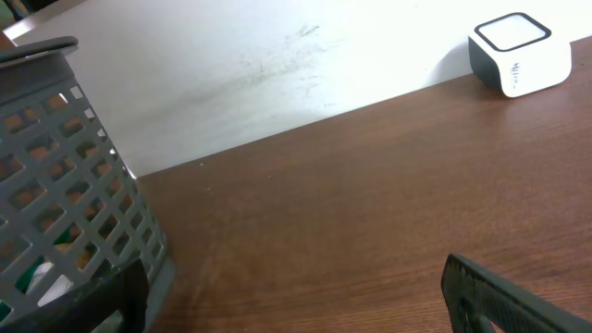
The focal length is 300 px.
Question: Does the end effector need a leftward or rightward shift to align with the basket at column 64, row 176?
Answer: left

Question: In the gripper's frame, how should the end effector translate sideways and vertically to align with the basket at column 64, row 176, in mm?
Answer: 197 to the left, then 46 down

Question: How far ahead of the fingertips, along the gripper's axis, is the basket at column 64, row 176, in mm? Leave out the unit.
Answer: 151

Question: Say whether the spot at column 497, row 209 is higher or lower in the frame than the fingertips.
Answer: higher

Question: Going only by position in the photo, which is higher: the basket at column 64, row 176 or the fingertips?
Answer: the basket at column 64, row 176

